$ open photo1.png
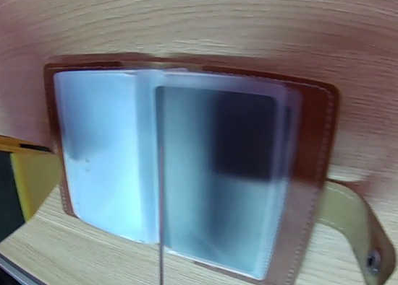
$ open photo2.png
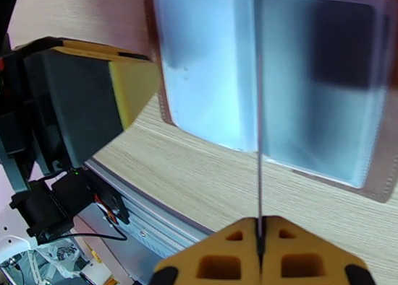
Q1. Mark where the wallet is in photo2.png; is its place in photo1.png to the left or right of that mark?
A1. Left

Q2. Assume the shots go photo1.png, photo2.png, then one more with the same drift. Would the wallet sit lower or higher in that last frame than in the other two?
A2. Higher

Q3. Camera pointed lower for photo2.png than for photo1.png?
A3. Yes

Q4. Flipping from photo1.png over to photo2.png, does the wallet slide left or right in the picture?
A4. Right

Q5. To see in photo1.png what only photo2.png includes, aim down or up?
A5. Down

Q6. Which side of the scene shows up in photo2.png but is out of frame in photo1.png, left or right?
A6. Left

